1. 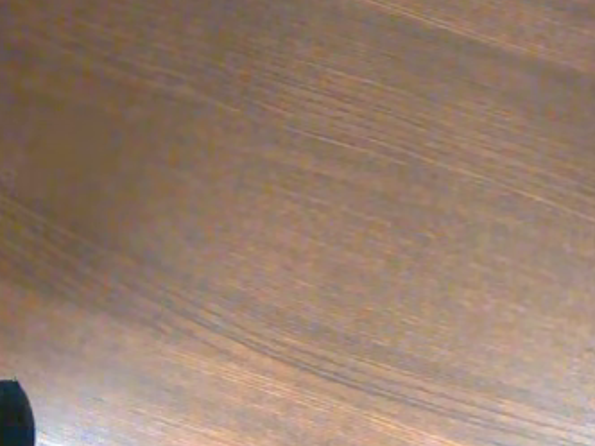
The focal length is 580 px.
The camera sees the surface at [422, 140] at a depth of 0.42 m.
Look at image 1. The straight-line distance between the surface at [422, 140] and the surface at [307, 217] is 0.10 m.
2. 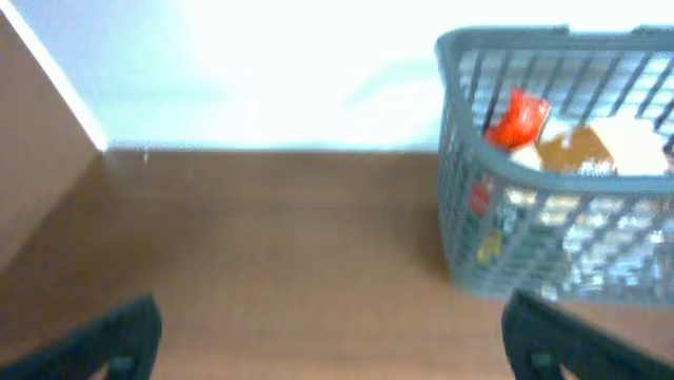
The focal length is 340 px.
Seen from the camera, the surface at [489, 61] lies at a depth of 0.47 m.
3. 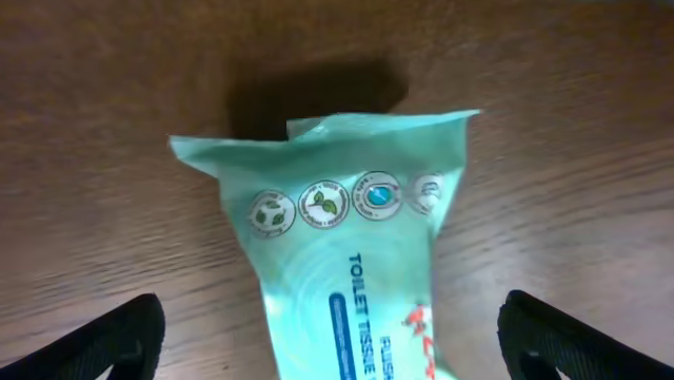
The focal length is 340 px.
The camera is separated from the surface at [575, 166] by 0.13 m.
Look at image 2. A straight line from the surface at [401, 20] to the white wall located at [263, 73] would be 0.25 m long.
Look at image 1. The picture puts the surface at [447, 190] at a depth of 0.41 m.
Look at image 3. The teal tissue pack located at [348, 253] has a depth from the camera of 0.10 m.
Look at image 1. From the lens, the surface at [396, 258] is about 0.41 m away.
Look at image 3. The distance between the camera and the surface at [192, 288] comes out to 0.13 m.
